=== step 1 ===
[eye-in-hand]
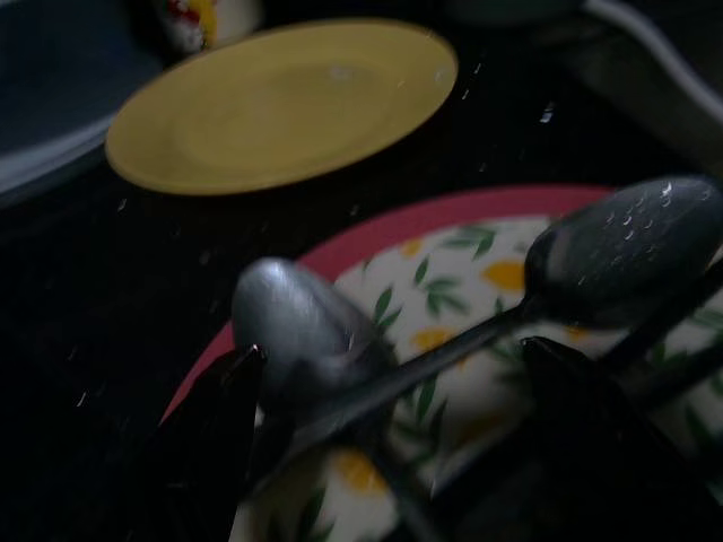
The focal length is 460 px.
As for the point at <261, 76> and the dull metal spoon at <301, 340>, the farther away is the point at <261, 76>.
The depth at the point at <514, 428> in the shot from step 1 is 0.119 metres.
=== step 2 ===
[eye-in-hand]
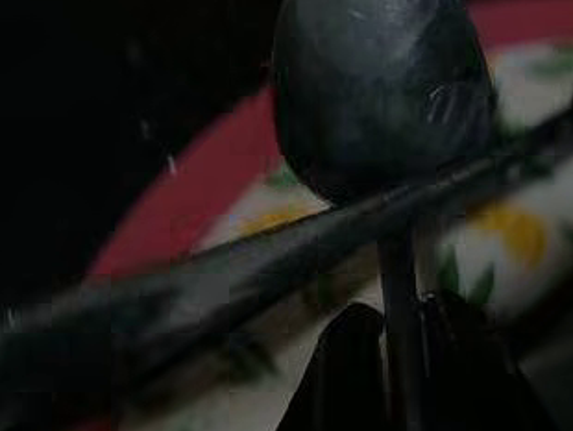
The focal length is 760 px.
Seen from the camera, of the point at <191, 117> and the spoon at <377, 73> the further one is the point at <191, 117>.
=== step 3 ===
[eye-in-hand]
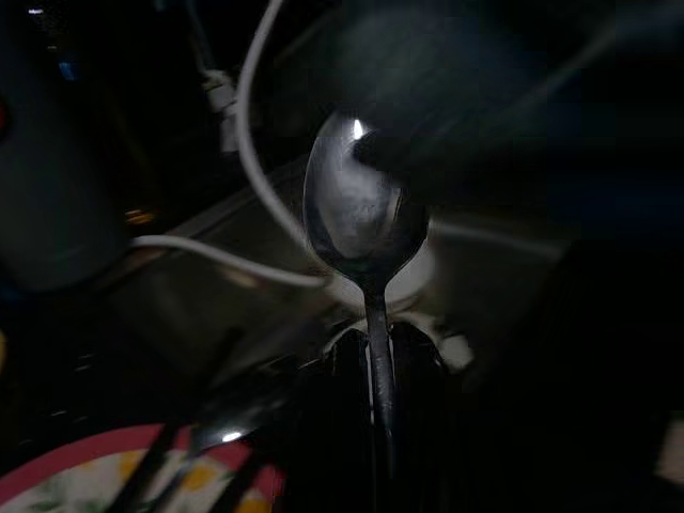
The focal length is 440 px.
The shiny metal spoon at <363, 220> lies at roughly 0.124 metres from the camera.
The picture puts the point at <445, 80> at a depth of 0.093 metres.
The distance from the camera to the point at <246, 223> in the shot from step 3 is 0.521 metres.
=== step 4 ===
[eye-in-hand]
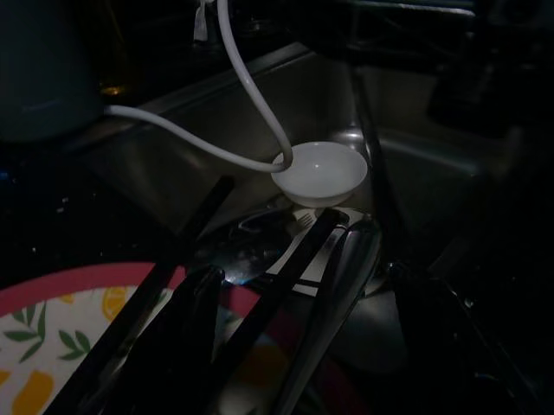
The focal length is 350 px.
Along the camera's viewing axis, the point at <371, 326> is 0.104 metres out.
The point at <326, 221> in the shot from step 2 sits 0.120 metres from the camera.
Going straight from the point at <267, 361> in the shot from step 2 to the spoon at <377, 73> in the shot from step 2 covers 0.062 metres.
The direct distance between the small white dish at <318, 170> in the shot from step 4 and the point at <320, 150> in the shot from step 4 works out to 0.048 metres.
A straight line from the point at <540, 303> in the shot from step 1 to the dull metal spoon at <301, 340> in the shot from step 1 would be 0.079 metres long.
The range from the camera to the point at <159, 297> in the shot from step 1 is 0.196 metres.
